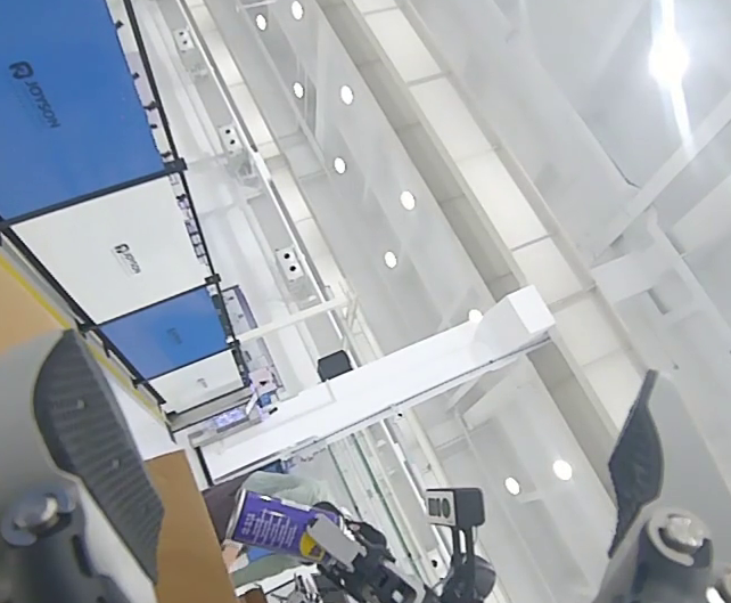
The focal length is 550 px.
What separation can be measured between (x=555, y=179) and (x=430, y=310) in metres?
2.84

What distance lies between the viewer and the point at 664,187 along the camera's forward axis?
5111mm

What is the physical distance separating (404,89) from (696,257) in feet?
12.84

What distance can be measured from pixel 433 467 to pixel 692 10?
621.4 cm

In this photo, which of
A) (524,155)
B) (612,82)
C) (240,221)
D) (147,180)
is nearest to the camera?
(147,180)

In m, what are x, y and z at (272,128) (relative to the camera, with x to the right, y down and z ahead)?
(-1.482, -2.776, 8.952)

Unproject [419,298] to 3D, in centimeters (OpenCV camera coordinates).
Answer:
(83.8, -4.7, 837.0)

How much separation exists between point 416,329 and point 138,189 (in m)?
5.55

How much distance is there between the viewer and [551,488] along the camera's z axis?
6.95 metres

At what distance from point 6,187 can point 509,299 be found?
188.49 inches

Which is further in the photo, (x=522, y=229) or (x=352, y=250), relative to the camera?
(x=352, y=250)

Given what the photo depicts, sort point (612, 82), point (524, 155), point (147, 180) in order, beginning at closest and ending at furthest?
point (147, 180) < point (612, 82) < point (524, 155)

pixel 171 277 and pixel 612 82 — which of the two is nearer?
pixel 171 277

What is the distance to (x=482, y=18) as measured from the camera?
6.22 m

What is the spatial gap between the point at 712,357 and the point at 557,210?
2229 millimetres

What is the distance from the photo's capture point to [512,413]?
24.048 ft

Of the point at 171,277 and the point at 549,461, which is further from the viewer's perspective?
the point at 549,461

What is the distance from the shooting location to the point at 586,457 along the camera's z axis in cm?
636.0

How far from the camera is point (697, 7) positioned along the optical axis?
14.566 ft

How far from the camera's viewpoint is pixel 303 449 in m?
6.62

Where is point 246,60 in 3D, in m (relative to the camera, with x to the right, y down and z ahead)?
(-1.920, -3.878, 9.037)

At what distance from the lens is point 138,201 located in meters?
3.36

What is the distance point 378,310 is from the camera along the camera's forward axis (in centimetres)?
847.3
